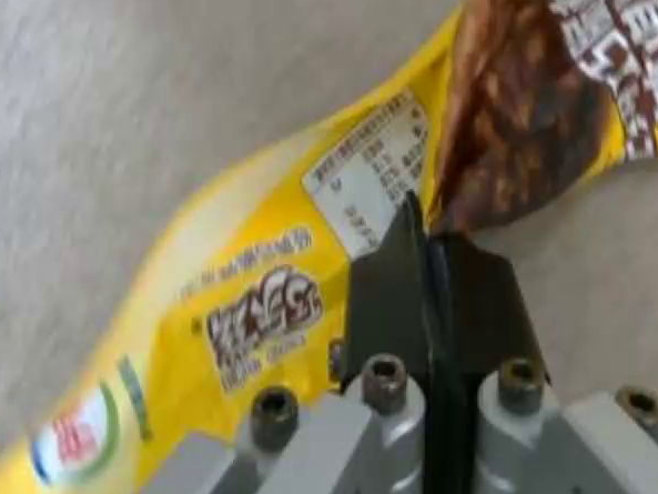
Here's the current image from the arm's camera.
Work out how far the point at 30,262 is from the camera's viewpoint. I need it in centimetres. 14.9
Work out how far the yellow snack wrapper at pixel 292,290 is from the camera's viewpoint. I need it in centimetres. 12.9
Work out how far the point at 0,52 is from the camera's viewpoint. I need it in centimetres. 16.6
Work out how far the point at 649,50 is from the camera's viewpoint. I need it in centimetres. 12.5
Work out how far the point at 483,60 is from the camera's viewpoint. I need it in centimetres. 12.5
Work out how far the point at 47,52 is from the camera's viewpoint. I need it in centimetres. 16.4
